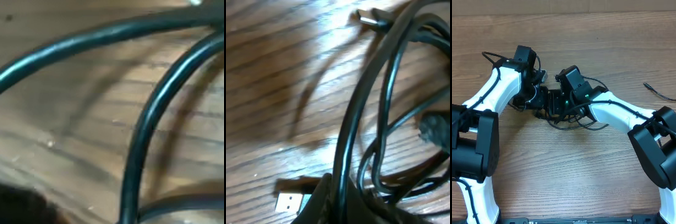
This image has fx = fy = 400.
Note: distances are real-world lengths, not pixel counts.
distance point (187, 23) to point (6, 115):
8.4 centimetres
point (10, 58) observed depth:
15.0 centimetres
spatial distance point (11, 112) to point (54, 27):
3.7 centimetres
